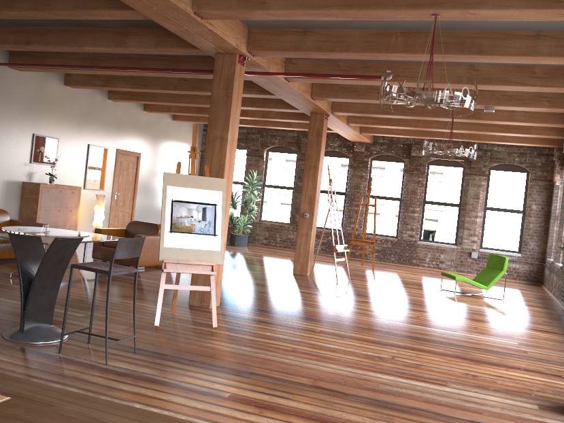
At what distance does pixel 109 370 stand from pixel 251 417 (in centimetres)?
126

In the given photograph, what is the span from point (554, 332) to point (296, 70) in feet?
16.6

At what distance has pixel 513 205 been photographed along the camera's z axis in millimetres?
15052

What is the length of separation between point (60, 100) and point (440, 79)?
8665 millimetres

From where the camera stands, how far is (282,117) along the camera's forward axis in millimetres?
13154

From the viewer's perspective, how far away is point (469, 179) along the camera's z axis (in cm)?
1520

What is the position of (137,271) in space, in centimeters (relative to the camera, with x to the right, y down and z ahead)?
(-121, 50, 501)

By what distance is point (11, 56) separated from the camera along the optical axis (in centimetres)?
1000

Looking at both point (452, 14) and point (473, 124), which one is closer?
point (452, 14)

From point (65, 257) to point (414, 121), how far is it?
872 centimetres

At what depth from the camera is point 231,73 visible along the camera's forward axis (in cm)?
719

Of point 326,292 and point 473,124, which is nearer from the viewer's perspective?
point 326,292

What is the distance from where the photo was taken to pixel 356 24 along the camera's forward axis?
6.54m

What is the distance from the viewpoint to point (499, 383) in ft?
17.8

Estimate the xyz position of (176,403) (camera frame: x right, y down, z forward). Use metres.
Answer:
(-0.70, 1.27, 3.99)

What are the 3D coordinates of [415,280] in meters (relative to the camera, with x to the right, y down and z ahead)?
(2.79, 1.44, 12.74)

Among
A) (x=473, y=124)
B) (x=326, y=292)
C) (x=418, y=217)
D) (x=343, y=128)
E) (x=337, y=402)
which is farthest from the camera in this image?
(x=418, y=217)

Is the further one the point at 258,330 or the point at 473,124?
the point at 473,124

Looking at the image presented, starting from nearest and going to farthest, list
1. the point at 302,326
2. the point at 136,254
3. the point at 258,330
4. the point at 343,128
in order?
1. the point at 136,254
2. the point at 258,330
3. the point at 302,326
4. the point at 343,128

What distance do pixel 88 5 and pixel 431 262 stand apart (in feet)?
37.8

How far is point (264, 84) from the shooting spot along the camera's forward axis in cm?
899

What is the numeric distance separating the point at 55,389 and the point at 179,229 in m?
3.93

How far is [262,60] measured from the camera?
7653mm
